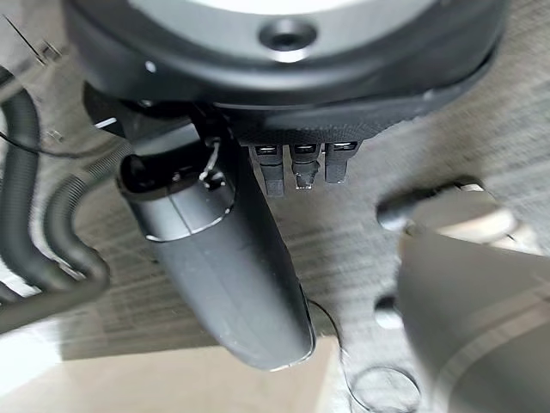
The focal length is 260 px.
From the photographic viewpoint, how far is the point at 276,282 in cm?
7.7

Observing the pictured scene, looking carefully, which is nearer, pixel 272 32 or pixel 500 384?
pixel 272 32

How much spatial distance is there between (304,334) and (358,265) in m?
0.564

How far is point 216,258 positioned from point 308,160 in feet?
0.319

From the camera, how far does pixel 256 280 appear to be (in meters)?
0.072

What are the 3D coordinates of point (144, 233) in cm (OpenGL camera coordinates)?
(-3.1, -0.5, -6.2)

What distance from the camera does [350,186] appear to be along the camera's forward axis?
598 millimetres

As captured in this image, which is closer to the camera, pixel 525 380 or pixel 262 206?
pixel 262 206

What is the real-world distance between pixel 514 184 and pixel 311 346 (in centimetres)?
60.9

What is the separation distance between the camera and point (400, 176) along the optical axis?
1.838 ft

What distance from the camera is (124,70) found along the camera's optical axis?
43mm

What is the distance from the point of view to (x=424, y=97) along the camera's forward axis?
0.053 meters

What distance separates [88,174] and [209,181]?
525 millimetres

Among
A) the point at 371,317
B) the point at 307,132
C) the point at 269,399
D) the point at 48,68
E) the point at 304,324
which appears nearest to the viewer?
the point at 307,132

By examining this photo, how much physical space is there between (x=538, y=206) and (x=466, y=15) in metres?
0.649

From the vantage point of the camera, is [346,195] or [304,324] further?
[346,195]

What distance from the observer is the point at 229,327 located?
78 mm

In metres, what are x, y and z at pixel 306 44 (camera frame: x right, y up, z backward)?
(0.005, 0.028, -0.042)

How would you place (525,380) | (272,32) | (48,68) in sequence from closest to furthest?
(272,32) < (525,380) < (48,68)

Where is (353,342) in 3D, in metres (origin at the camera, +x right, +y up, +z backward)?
(0.201, -0.323, -0.653)

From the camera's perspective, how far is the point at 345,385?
0.683 m

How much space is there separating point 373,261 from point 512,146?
34.6 cm

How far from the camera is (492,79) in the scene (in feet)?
1.589
